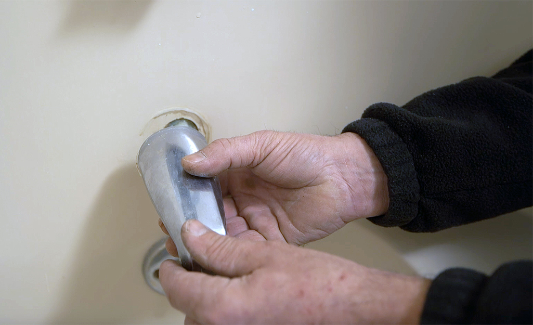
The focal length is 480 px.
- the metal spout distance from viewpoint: 38cm.
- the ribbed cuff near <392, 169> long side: 10cm.
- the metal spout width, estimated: 6cm.
